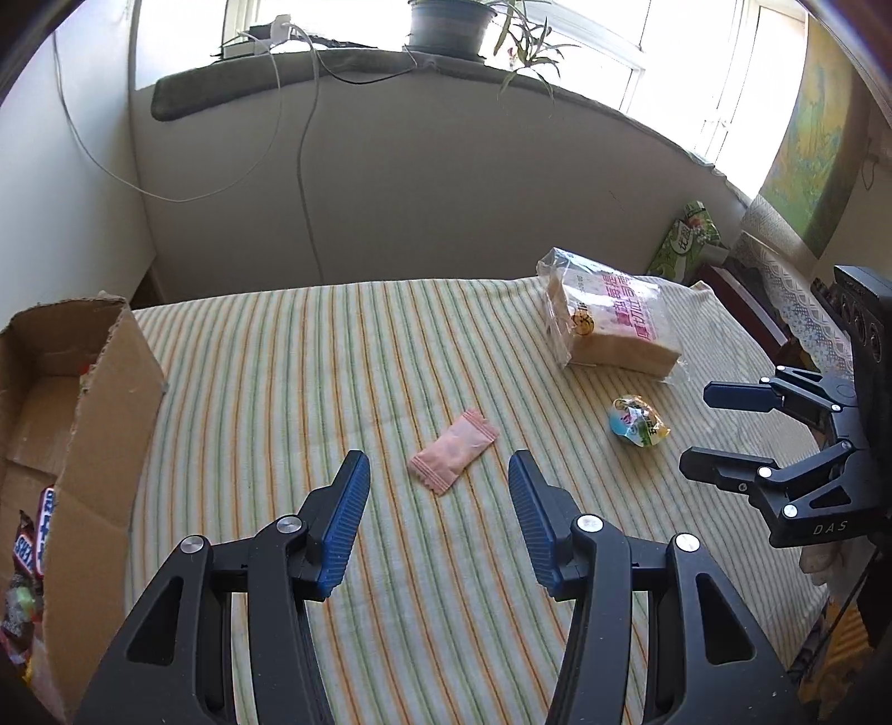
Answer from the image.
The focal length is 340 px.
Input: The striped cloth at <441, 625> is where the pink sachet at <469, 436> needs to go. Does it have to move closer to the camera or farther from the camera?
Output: Closer
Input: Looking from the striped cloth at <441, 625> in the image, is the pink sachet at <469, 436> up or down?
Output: Up
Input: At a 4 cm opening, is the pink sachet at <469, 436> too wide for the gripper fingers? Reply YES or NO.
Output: NO
